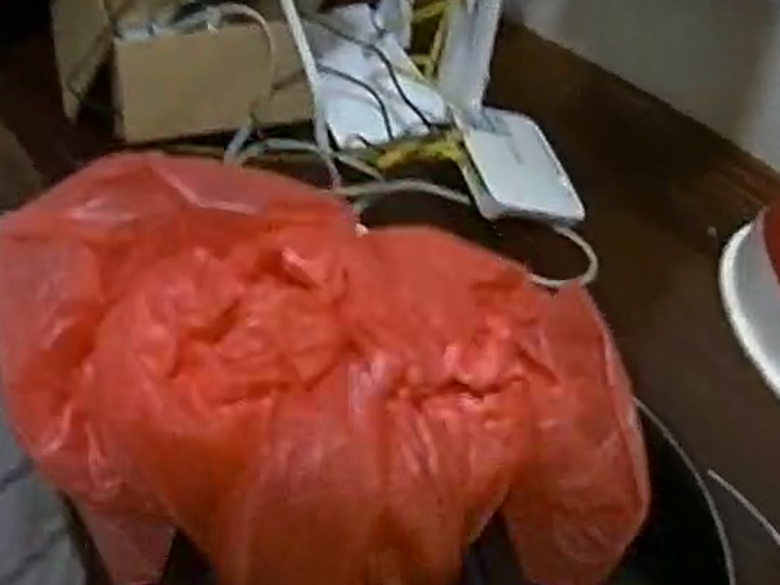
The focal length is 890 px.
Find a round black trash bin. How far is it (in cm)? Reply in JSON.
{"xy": [668, 553], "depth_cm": 37.5}
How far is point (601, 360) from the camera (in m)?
0.121
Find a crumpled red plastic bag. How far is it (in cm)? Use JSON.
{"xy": [312, 408], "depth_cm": 9.9}
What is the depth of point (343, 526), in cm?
9.6
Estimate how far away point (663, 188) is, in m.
0.886
